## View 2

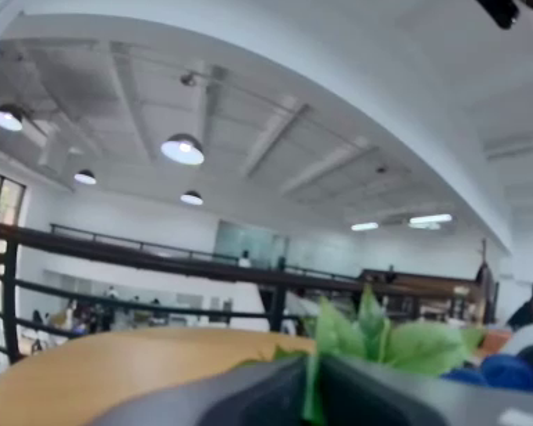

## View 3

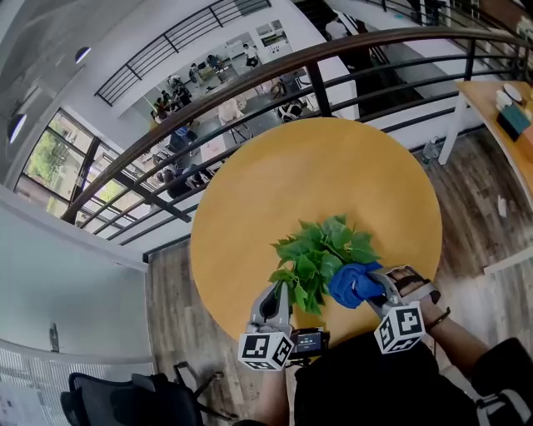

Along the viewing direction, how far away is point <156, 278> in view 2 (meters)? I'd say 5.95 meters.
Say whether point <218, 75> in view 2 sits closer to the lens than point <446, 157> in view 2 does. No
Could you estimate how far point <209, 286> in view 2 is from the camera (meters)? 6.45 meters from the camera.
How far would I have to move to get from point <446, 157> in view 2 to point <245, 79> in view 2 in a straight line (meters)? The distance is about 2.97 meters.
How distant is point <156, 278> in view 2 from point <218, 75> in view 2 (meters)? Looks like 5.52 meters.
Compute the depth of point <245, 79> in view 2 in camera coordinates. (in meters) It's 3.11 meters away.
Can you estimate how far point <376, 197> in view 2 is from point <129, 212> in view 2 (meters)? I'd say 7.09 meters.
